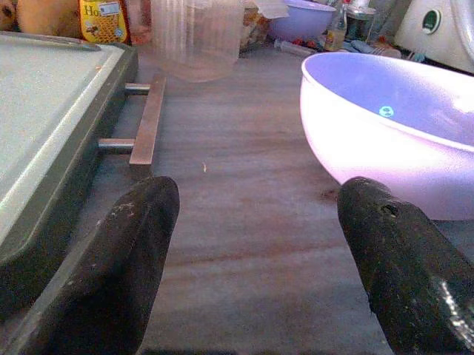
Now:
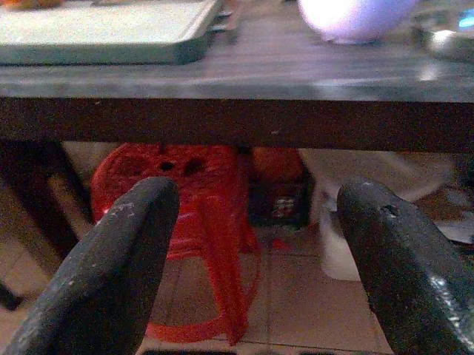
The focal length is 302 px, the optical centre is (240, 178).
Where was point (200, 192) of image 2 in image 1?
out of view
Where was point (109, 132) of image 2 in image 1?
out of view
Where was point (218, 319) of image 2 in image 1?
out of view
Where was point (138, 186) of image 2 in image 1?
on the gripper
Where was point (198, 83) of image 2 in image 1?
out of view
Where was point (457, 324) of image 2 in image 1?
on the gripper
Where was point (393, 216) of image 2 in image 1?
on the gripper
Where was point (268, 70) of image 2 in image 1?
out of view
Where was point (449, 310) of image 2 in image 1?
on the gripper
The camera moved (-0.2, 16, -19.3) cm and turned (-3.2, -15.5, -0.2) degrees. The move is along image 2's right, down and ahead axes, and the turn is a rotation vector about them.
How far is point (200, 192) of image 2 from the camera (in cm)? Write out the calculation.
Same point in image 1: out of view, so can't triangulate
Depth ≈ 50.5 cm
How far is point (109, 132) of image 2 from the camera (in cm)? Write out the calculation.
Same point in image 1: out of view, so can't triangulate
Depth ≈ 32.8 cm
